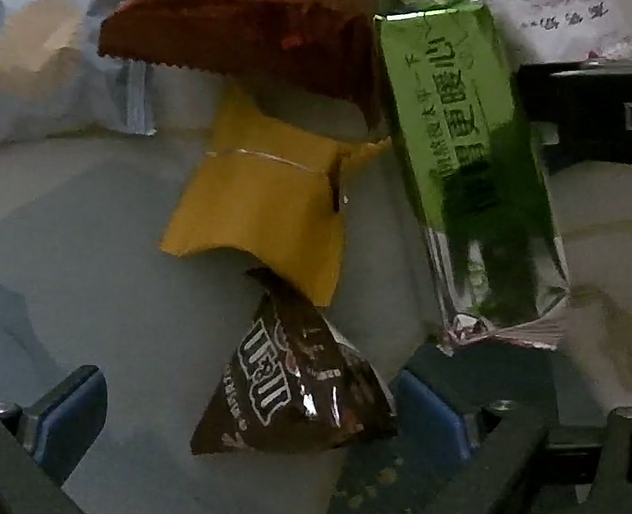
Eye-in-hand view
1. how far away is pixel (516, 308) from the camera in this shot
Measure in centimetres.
16.9
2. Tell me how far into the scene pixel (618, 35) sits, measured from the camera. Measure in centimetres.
18.5
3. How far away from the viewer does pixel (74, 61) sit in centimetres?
15.8
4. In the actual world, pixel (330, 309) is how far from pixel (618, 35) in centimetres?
14.5
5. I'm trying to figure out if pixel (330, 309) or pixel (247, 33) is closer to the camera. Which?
pixel (247, 33)
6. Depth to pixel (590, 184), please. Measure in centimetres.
19.8
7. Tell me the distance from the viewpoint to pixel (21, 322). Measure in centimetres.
16.9
